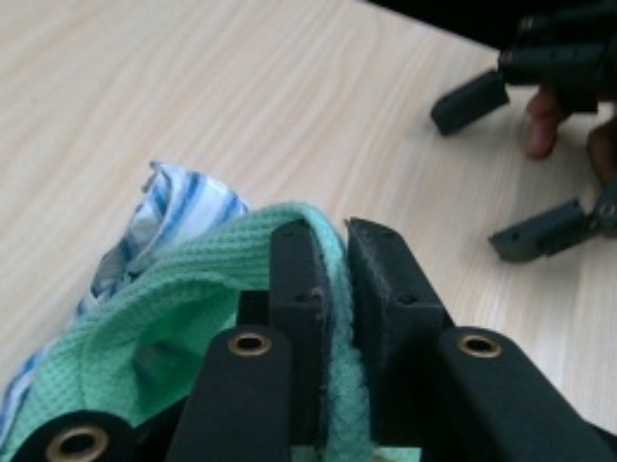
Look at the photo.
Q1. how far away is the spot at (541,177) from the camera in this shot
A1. 0.291 m

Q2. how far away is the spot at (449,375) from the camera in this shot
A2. 0.068 m

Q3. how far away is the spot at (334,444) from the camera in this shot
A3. 0.085 m

